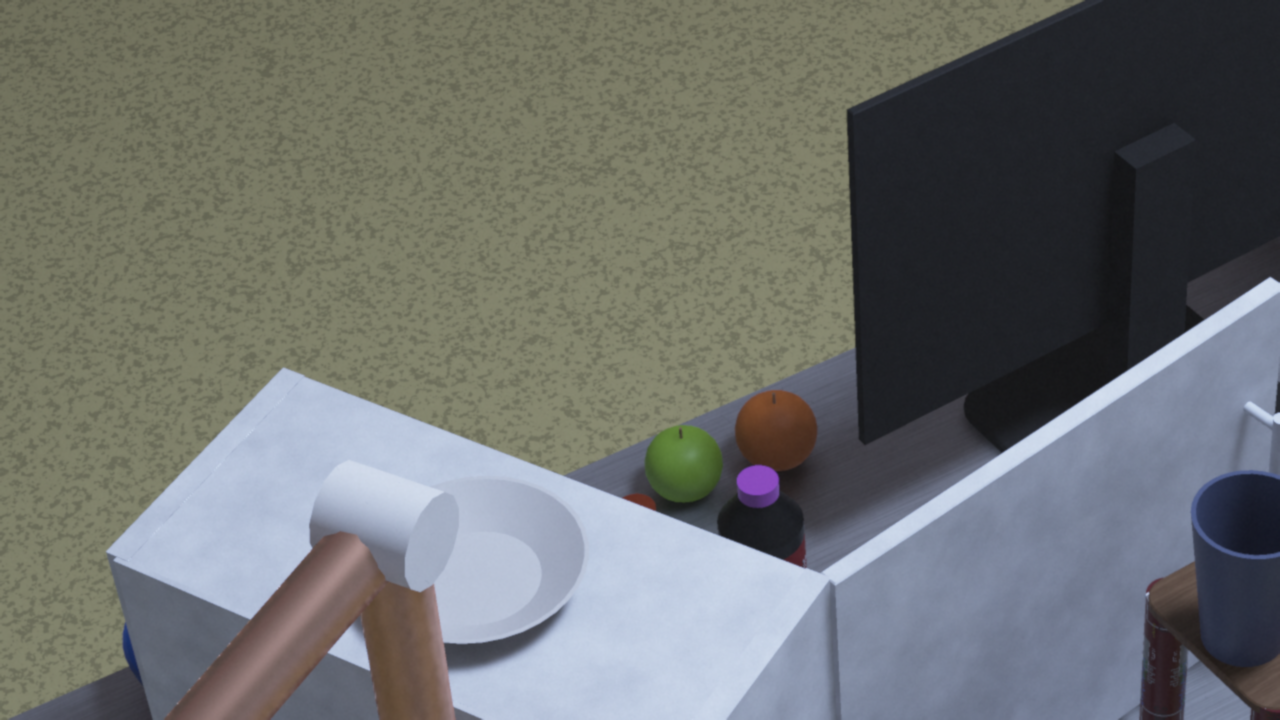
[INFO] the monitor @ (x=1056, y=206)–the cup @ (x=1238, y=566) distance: 0.5 m
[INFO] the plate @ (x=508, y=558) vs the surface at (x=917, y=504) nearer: The plate @ (x=508, y=558)
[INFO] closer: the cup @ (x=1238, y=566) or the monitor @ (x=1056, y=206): The cup
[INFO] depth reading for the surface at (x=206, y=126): 4.3 m
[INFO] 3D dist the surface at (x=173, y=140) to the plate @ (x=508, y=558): 2.5 m
